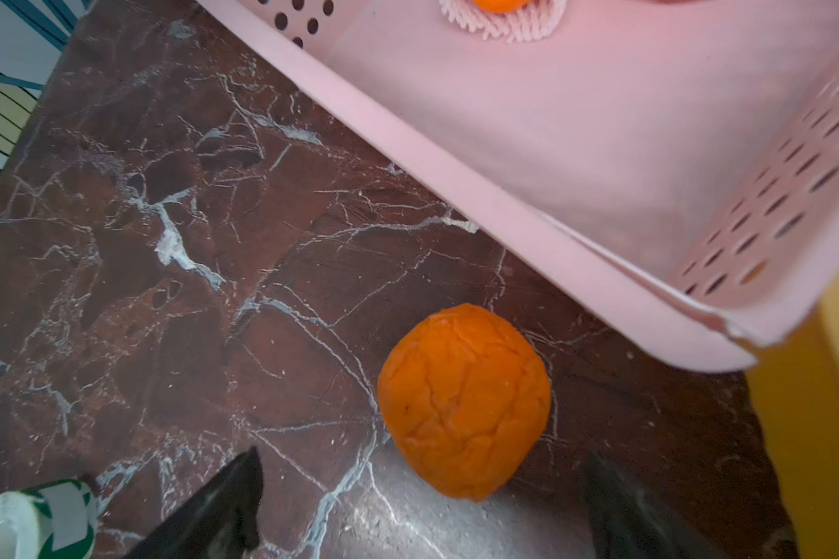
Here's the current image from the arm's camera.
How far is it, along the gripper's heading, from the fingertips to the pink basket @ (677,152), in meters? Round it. Approx. 0.11 meters.
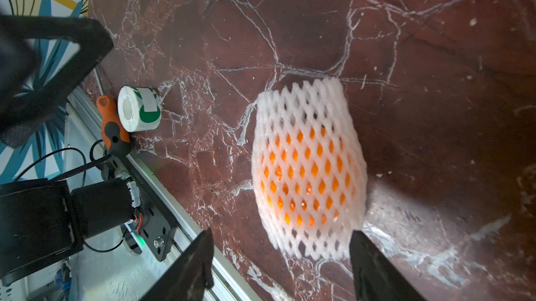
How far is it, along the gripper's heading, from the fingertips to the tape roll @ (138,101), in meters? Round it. Approx. 0.16 meters.
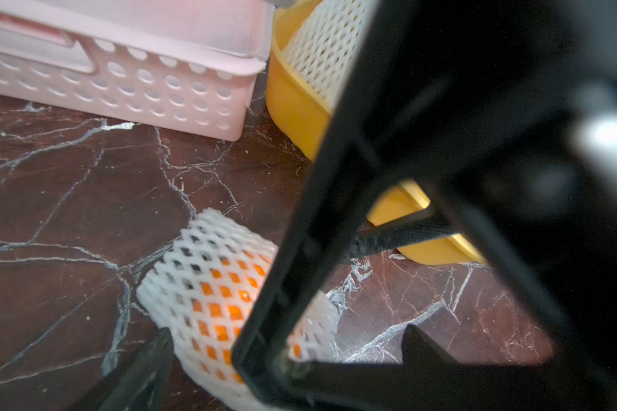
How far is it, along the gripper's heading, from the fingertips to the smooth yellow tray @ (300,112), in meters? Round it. Approx. 0.12 meters.
